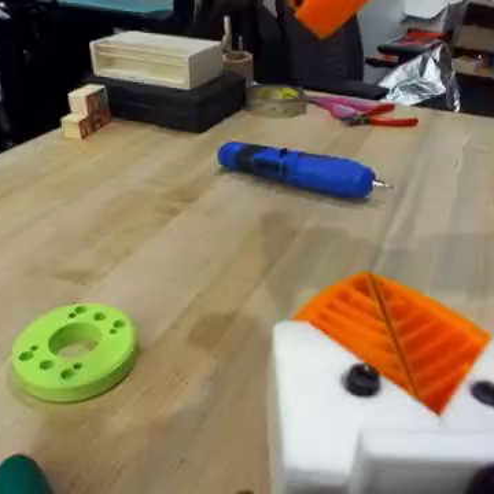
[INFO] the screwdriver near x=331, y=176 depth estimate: 23 in
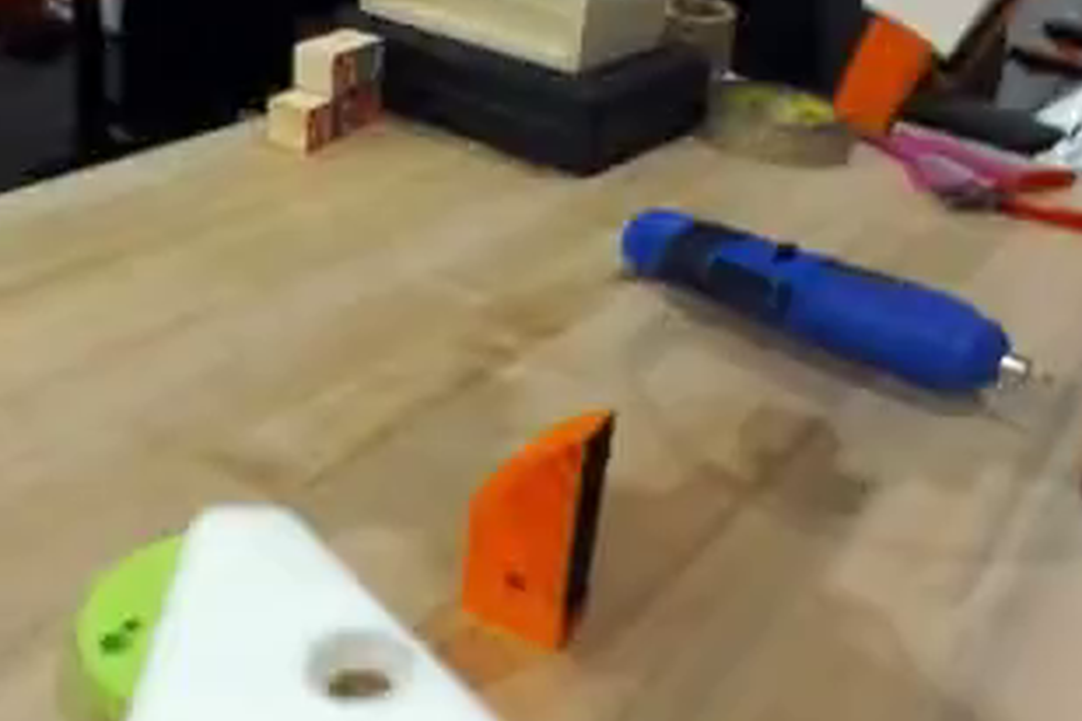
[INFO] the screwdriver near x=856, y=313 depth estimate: 24 in
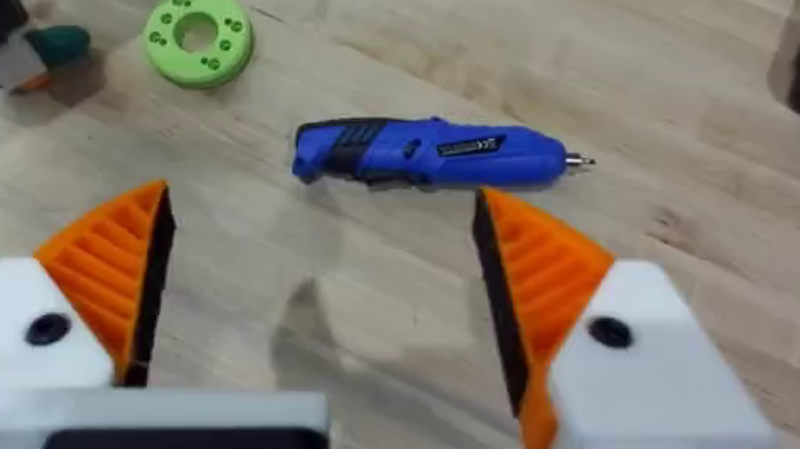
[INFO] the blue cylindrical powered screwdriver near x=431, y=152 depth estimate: 17 in
